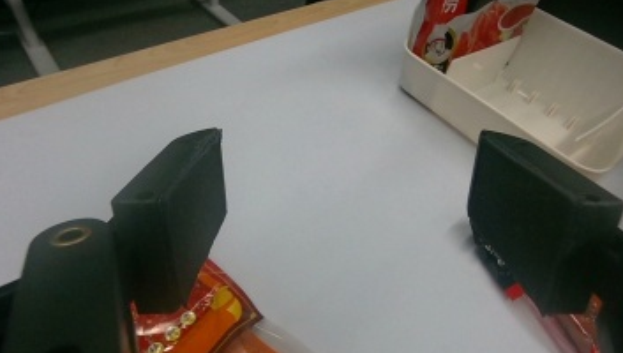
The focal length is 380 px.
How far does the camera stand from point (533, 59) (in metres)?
0.415

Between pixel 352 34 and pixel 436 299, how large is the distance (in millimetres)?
364

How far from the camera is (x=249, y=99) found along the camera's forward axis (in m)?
0.386

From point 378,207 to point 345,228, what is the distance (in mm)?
37

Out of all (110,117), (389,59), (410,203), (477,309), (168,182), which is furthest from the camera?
(389,59)

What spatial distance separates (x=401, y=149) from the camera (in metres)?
0.364

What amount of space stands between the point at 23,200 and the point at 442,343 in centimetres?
30.5

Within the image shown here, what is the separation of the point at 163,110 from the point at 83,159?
0.270 feet

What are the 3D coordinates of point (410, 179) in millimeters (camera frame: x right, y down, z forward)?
(88, 2, 338)

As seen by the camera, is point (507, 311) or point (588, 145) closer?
point (507, 311)

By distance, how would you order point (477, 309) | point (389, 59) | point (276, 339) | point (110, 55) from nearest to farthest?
point (276, 339) → point (477, 309) → point (389, 59) → point (110, 55)

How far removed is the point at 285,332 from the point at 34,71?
1593 mm

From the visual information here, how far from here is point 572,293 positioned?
76 mm

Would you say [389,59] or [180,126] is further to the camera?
[389,59]

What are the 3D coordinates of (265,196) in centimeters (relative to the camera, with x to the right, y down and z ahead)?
(-3.6, 1.6, 30.7)

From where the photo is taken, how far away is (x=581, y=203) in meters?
0.069

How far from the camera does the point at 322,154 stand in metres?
0.347

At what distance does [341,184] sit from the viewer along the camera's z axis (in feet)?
1.066

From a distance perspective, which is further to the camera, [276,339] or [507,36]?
[507,36]

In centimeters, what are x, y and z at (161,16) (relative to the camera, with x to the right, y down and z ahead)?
(-68.8, -73.5, 177.0)

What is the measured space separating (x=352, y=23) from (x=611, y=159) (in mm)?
346

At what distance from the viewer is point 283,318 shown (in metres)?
0.243

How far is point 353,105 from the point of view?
400 mm
